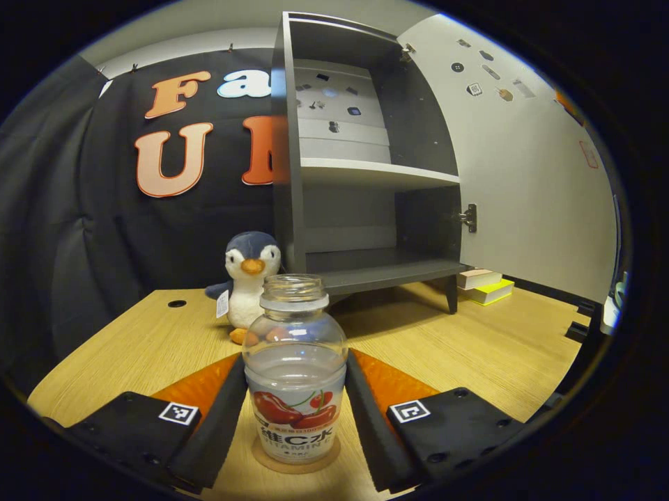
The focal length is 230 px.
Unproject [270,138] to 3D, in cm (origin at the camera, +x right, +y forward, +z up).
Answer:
(-20.3, 66.3, 44.9)

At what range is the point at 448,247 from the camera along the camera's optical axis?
0.466 meters

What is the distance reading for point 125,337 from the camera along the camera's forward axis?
0.911ft

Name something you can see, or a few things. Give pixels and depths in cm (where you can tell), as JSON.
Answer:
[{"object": "clear bottle", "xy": [294, 369]}, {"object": "round tan coaster", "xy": [296, 469]}, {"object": "navy-and-white plush penguin", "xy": [249, 278], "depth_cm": 35.4}, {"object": "light wood-grain table", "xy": [476, 355]}]

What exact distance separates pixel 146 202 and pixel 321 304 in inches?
32.58

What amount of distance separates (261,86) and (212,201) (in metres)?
0.611

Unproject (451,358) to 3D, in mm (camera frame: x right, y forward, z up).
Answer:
(212, 302, -202)

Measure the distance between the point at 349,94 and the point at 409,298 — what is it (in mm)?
749

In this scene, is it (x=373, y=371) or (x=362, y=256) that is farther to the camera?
(x=362, y=256)

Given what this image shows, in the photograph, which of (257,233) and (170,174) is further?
(170,174)

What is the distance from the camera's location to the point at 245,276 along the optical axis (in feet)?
1.152

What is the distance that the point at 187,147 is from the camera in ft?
1.903

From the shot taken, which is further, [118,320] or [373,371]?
[118,320]

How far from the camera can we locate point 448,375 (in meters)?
0.259

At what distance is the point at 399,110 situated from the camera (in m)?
0.536

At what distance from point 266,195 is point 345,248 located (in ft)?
1.106

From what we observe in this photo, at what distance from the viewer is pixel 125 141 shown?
47.8 cm

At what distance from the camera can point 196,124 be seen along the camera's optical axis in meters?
0.576
